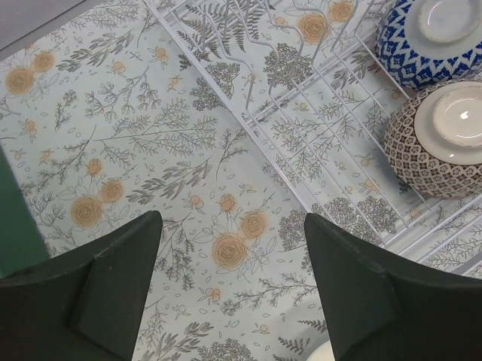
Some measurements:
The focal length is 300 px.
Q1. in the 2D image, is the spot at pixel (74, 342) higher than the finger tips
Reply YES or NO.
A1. NO

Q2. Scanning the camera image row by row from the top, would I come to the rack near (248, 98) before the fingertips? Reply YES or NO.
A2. YES

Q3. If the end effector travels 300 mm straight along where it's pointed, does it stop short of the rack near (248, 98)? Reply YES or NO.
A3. NO

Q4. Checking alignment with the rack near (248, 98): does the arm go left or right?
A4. right

